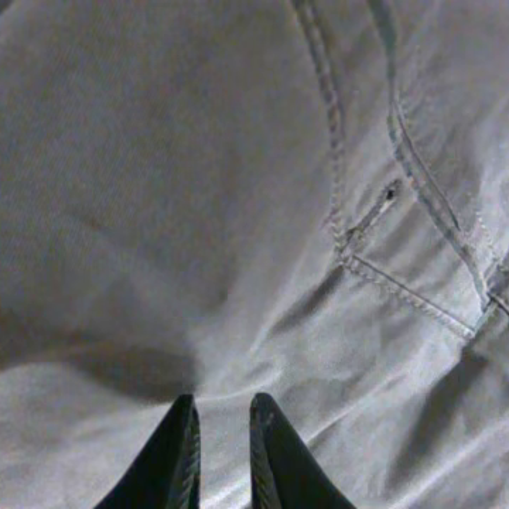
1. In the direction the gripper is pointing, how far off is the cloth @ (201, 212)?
~3.4cm.
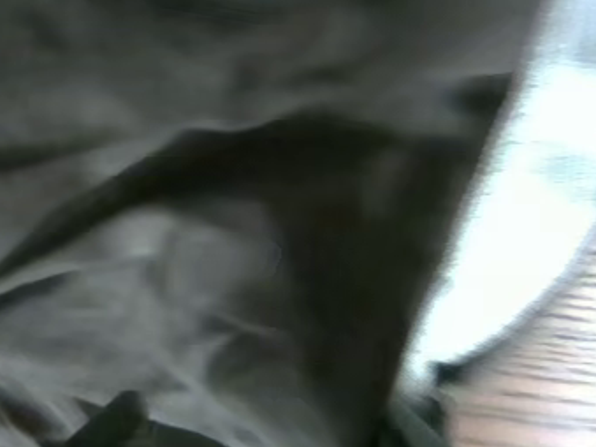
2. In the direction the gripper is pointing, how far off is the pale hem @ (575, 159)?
~2.3cm.
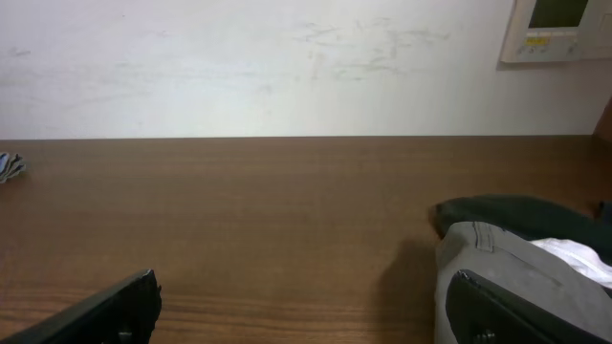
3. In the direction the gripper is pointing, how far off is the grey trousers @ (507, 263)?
~10.3cm.
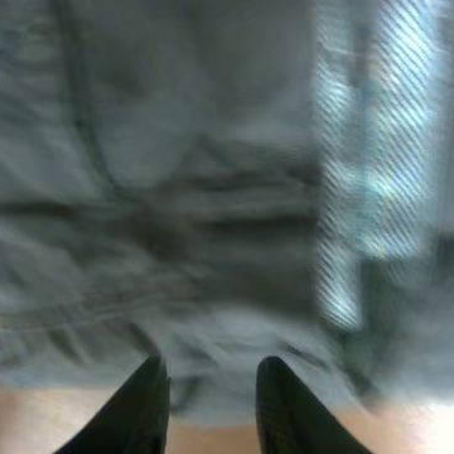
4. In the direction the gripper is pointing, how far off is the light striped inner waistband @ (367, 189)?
~9.0cm.
